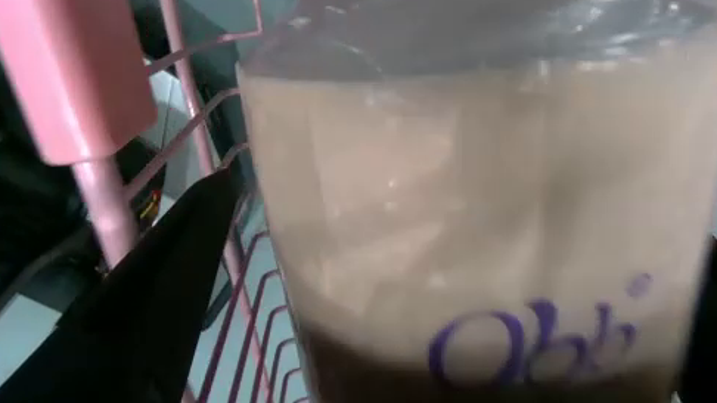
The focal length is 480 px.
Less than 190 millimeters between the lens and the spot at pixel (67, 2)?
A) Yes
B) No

A

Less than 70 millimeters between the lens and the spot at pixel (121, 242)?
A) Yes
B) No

B

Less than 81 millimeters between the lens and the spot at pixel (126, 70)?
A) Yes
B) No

B

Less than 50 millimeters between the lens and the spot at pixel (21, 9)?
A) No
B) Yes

A

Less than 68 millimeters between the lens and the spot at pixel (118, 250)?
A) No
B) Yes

A

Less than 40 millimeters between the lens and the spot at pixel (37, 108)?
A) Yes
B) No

B

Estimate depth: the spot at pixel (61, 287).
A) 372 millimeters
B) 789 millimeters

B

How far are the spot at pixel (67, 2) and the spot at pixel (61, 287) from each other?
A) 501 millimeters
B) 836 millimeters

B

